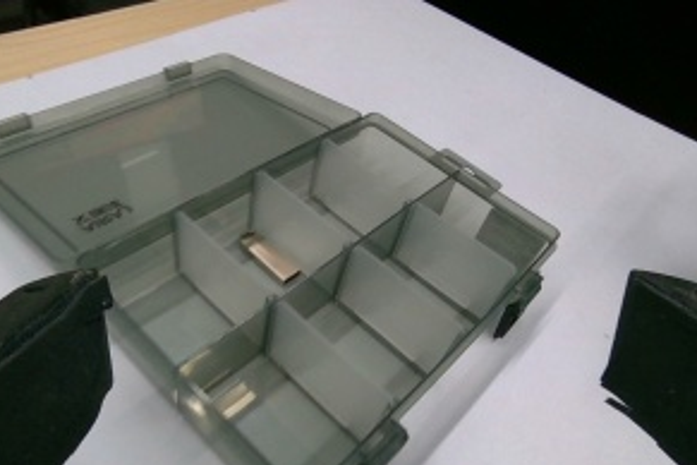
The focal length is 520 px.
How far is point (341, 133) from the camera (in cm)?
29.5
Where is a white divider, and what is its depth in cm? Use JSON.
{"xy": [473, 274], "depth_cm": 25.8}
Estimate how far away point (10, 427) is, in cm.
6.7
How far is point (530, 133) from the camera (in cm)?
41.4
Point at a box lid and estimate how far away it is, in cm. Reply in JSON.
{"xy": [87, 166], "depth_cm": 28.5}
